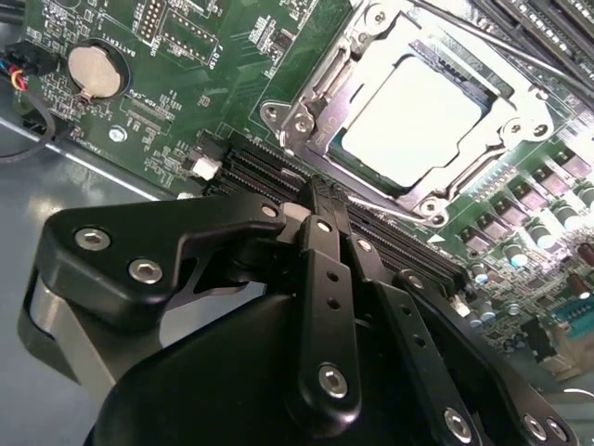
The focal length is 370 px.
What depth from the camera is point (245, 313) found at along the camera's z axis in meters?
0.078

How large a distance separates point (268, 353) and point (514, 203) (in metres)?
0.146

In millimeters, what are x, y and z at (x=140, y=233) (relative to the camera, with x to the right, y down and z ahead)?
(-33, 3, 78)

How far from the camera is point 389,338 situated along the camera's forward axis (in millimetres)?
84

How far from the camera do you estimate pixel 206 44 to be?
0.450 feet

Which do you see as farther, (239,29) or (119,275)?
(239,29)

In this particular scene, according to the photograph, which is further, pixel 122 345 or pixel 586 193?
pixel 586 193

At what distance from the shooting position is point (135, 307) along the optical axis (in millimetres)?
65

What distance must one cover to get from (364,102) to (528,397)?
0.347ft

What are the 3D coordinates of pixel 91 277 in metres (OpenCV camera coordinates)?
(-0.036, 0.010, 0.065)

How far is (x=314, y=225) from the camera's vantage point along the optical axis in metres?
0.116

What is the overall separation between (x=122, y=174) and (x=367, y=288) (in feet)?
0.423

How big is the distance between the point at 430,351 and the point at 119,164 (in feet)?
0.508

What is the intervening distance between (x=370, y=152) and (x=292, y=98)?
0.038 metres

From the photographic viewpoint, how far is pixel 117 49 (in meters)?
0.141

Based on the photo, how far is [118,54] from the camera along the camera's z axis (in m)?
0.141

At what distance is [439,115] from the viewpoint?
0.458ft

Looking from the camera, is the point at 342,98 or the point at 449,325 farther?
the point at 342,98

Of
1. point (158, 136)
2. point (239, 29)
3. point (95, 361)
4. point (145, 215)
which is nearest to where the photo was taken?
point (95, 361)

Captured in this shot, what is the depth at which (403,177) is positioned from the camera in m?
0.157

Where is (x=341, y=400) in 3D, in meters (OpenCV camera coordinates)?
(0.008, 0.029, 0.060)

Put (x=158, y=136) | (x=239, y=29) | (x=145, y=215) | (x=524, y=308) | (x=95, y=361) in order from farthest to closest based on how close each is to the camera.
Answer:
(x=524, y=308) > (x=158, y=136) > (x=239, y=29) > (x=145, y=215) > (x=95, y=361)

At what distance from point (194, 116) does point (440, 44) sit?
0.324 feet
